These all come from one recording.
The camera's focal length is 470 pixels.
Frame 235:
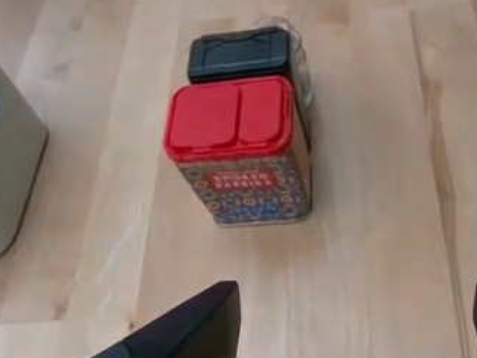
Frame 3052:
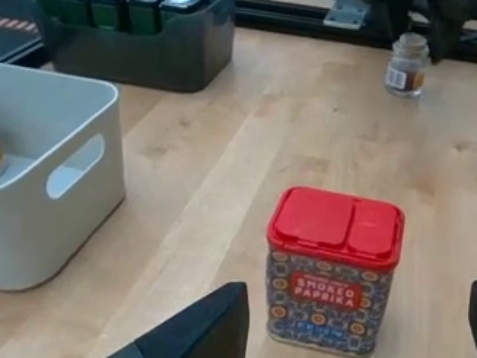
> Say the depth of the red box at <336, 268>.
22.8 centimeters
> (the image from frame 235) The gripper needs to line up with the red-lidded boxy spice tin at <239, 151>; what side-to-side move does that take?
4.5 centimeters to the left
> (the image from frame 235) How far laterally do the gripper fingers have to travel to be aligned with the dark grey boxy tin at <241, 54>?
4.8 centimeters to the left
